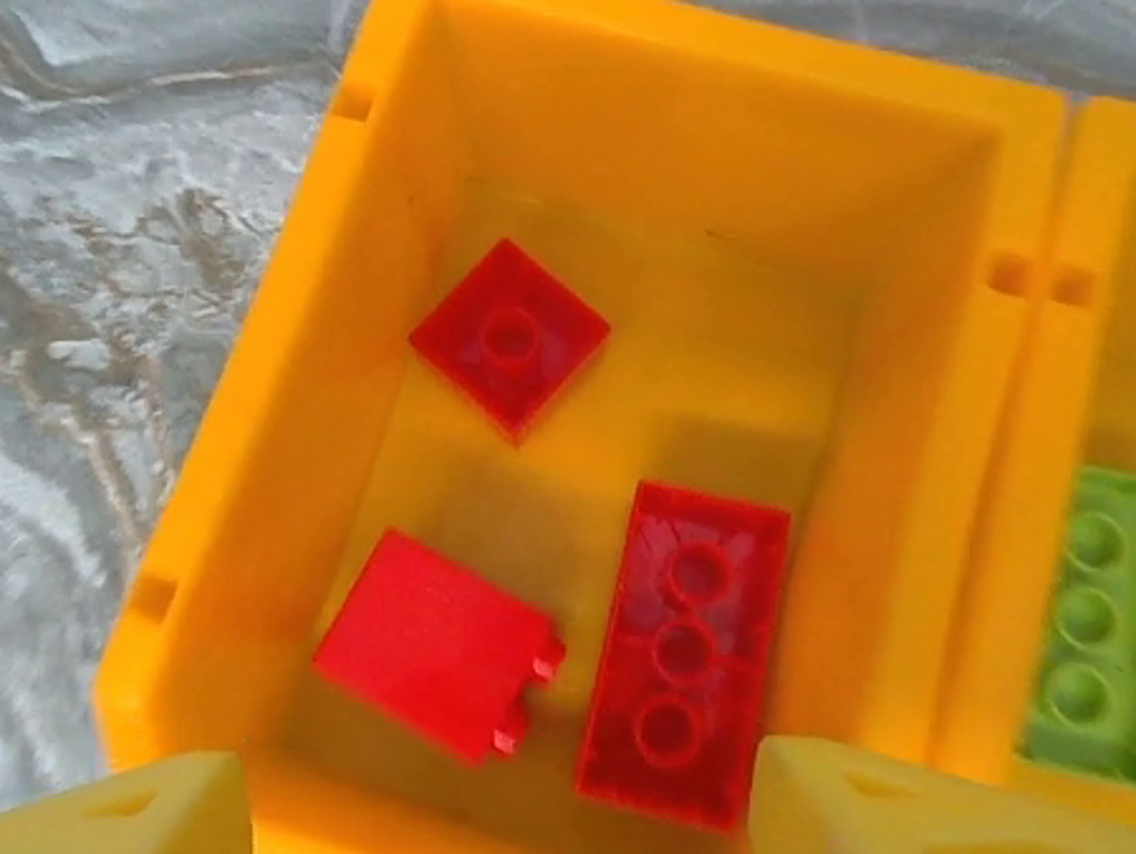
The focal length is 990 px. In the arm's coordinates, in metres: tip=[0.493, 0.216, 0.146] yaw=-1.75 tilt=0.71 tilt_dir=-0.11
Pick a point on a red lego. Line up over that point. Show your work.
Red lego: pixel (430, 645)
Going straight down, the gripper lands at: (537, 736)
Gap right in the picture ≈ -0.019 m
Gap up in the picture ≈ 0.018 m
Picture right, in the arm's axes = (cos(yaw), sin(yaw)) = (cos(-1.75), sin(-1.75)) = (-0.178, -0.984)
Picture up, in the arm's axes = (-sin(yaw), cos(yaw)) = (0.984, -0.178)
Move = gap right * picture right + gap up * picture up = -0.019 * (-0.178, -0.984) + 0.018 * (0.984, -0.178) = (0.021, 0.015) m
Target = tip + move = (0.493, 0.216) + (0.021, 0.015) = (0.514, 0.231) m
Distance to move = sqrt(0.021^2 + 0.015^2) = 0.026 m
Already lined up (within 0.02 m)? 0.026 >= 0.02, so no
